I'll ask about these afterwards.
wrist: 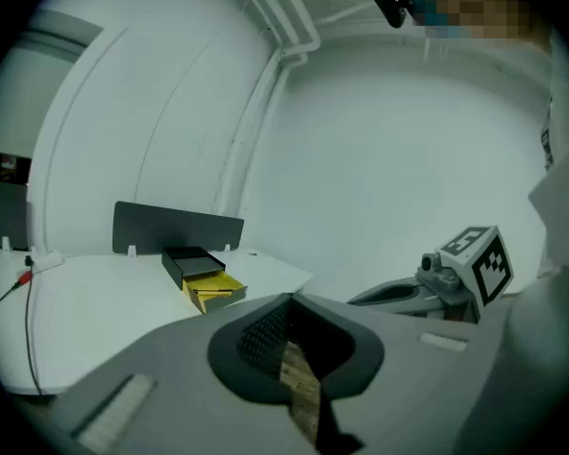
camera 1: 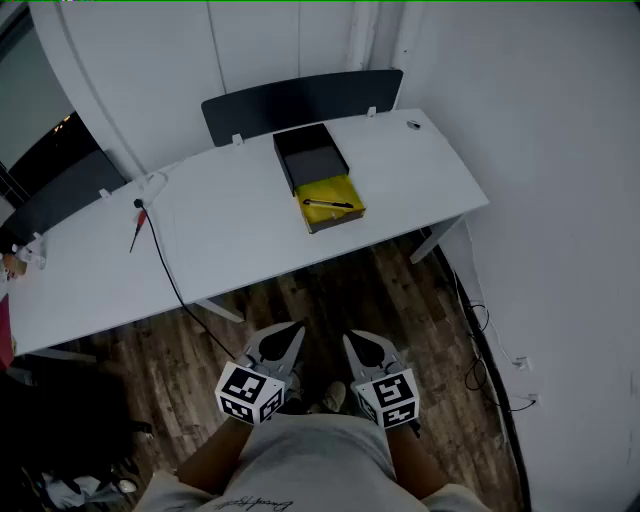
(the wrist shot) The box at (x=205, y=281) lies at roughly 21.6 inches from the camera.
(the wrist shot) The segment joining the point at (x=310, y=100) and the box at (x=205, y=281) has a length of 67.0 inches.
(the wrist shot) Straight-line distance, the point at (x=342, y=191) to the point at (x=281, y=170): 21.6 inches.
